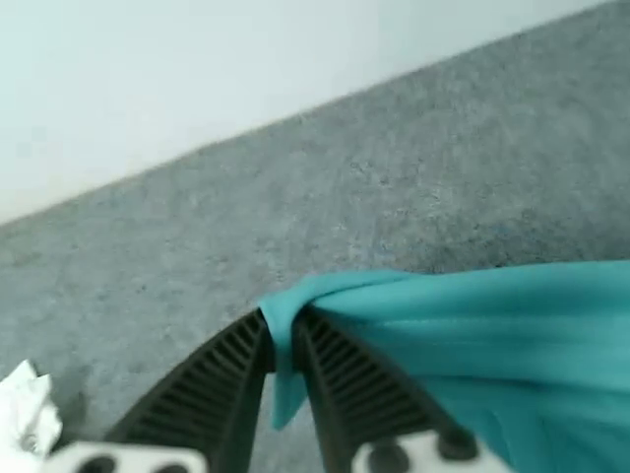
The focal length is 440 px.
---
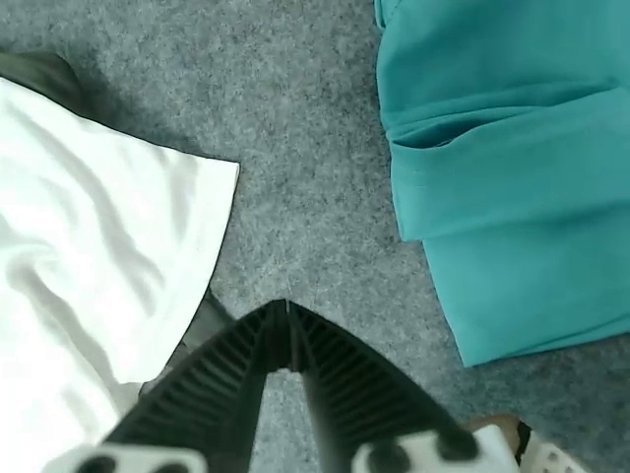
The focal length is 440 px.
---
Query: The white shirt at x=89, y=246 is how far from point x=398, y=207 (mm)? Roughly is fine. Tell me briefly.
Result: Around 158mm.
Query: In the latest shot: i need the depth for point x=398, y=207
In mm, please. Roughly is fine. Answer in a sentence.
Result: I'd say 226mm.
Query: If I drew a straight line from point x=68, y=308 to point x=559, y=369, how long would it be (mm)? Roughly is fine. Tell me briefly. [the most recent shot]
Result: 256mm or so.
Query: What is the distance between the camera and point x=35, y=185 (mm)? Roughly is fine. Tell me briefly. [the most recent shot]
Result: 221mm.
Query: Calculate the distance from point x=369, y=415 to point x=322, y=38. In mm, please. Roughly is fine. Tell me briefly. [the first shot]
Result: Approximately 324mm.
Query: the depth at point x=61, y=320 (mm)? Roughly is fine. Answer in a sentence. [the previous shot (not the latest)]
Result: I'd estimate 353mm.
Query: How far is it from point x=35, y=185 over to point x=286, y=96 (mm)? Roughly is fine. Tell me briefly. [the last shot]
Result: roughly 133mm
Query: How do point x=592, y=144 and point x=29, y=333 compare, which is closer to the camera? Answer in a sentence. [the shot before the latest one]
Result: Point x=592, y=144 is the nearer one.
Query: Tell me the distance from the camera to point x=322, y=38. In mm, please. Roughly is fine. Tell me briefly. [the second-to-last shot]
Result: Approximately 349mm.
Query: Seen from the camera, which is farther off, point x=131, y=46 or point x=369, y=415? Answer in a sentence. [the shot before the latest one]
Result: It's point x=131, y=46.
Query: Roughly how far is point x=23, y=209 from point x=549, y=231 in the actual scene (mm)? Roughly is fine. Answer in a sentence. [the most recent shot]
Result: They're about 261mm apart.
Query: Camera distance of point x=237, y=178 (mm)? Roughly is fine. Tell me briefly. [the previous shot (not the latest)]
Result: 375mm, roughly.
